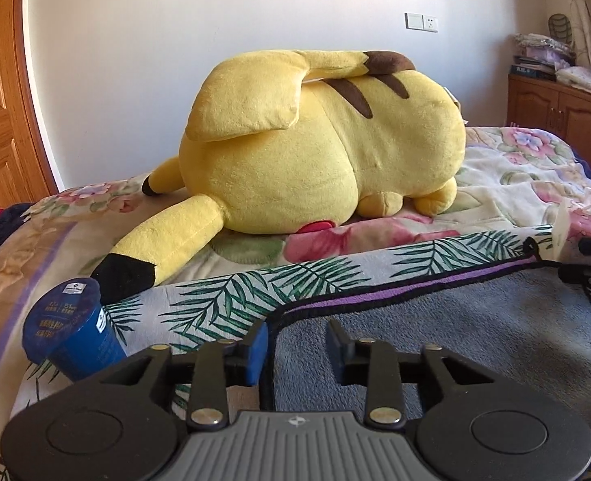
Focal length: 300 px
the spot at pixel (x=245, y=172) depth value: 29 centimetres
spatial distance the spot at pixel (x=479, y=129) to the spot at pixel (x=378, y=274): 63 centimetres
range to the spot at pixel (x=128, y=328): 21 centimetres
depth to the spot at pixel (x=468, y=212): 36 centimetres
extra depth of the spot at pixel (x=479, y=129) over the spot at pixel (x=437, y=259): 37 centimetres
